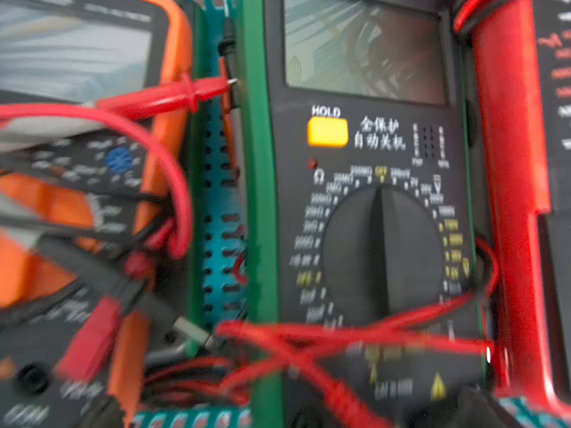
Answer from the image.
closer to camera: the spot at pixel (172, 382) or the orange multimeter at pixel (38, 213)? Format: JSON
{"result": "orange multimeter at pixel (38, 213)"}

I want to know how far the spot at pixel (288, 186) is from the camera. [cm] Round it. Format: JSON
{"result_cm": 11}

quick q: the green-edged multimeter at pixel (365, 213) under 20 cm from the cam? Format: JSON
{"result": true}

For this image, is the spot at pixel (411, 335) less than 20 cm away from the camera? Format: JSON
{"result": true}

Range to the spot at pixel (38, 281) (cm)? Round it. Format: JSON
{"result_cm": 12}

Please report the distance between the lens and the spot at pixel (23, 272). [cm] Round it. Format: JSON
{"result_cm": 12}

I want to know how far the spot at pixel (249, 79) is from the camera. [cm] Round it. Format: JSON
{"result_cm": 11}

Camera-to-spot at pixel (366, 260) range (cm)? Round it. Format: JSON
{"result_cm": 11}

